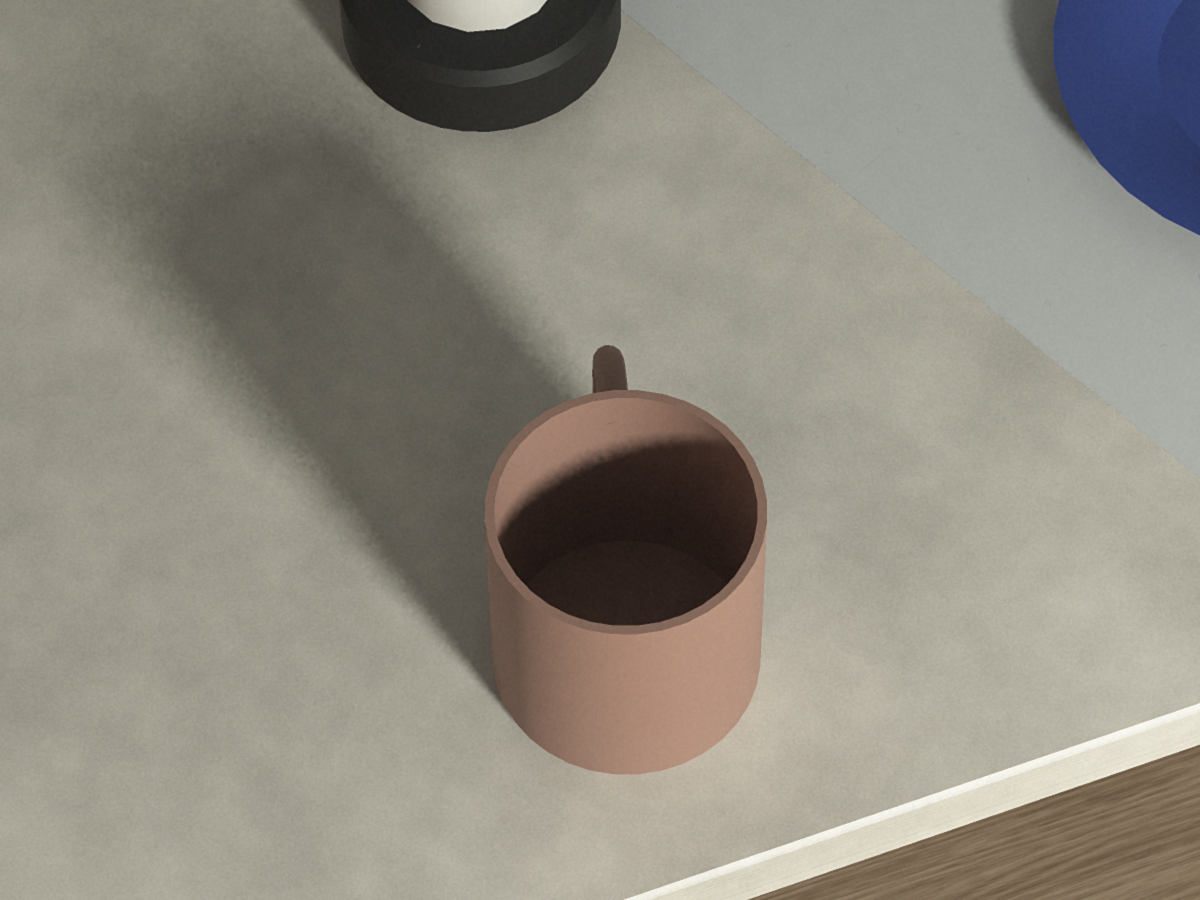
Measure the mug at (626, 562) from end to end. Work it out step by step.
True size ~ 12.8 cm
Edge pixels: (626, 376), (626, 773)
Size in the image = 773 - 376 = 397 px
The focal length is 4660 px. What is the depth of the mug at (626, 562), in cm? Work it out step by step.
Depth = focal length * true size / size in the image = 4660 * 12.8 / 397 = 150.2 cm
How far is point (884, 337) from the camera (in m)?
1.588
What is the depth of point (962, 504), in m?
1.554
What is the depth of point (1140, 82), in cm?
163.2
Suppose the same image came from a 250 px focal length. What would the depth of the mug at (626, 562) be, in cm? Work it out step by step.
Depth = focal length * true size / size in the image = 250 * 12.8 / 397 = 8.1 cm
